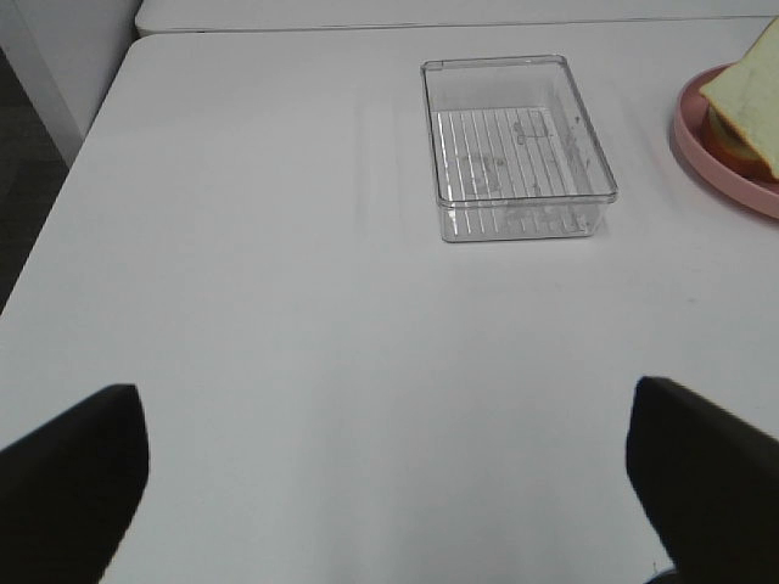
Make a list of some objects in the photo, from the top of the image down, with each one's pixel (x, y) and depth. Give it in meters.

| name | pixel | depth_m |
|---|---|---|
| bread slice | [745, 95] | 0.509 |
| pink plate | [690, 111] | 0.559 |
| bread slice | [721, 141] | 0.515 |
| clear plastic basket | [516, 151] | 0.550 |

